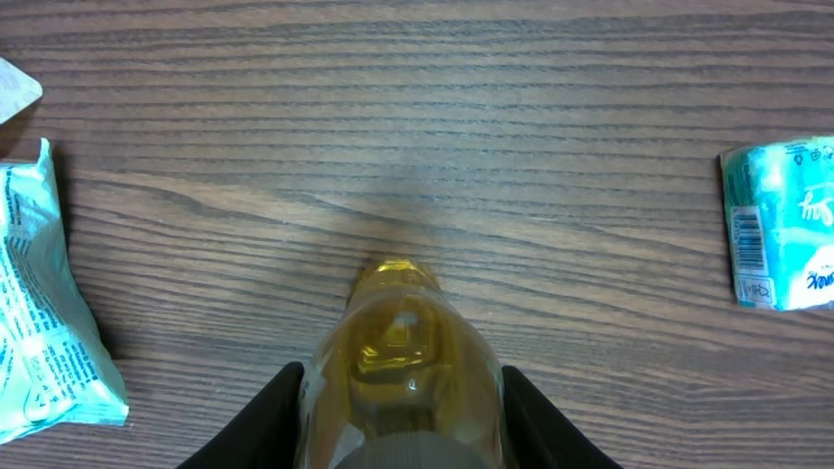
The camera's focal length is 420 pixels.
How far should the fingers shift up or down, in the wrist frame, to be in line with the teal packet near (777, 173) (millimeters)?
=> Up 19 mm
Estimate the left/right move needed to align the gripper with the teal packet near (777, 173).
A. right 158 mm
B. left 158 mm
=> A
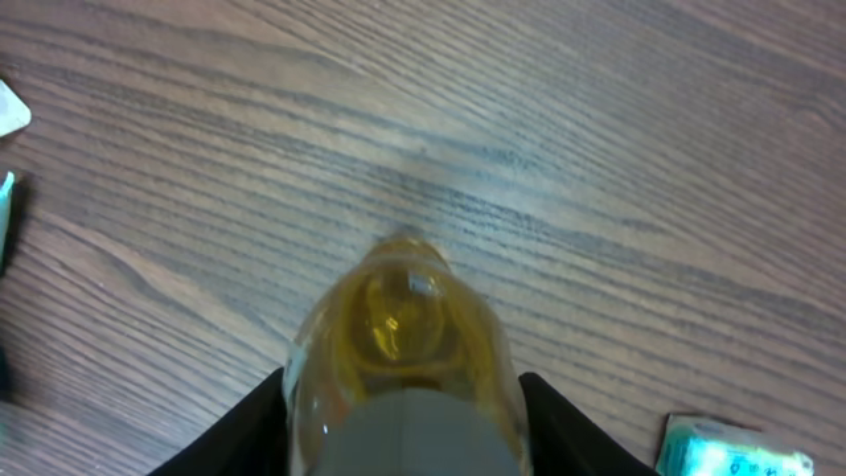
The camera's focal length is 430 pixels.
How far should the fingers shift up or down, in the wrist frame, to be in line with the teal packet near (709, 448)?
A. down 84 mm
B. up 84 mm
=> A
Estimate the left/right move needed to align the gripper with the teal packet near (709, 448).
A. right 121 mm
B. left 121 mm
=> A
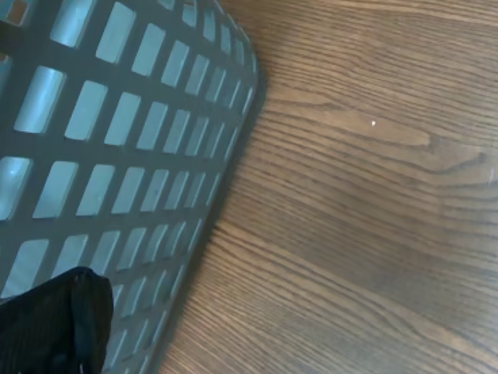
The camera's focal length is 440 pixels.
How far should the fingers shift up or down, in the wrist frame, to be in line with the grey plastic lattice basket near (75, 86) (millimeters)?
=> Up 13 mm
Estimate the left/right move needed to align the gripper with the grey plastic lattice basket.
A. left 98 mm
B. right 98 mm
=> A
